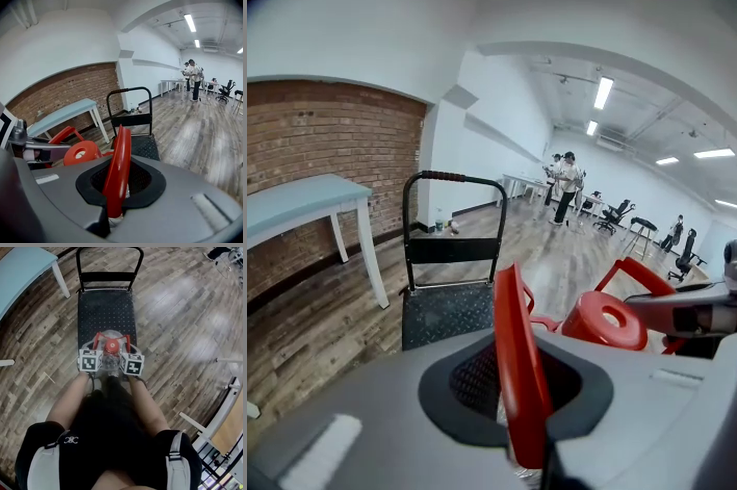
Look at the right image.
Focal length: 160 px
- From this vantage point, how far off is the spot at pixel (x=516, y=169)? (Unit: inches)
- 152.0 inches
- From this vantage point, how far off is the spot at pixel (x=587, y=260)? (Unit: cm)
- 195.8 centimetres
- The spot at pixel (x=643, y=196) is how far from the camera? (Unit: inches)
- 159.4 inches
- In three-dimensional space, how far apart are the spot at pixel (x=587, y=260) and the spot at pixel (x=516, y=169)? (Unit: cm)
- 299.5 centimetres
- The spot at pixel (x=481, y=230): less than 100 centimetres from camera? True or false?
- false
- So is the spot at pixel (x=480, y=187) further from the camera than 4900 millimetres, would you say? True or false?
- false
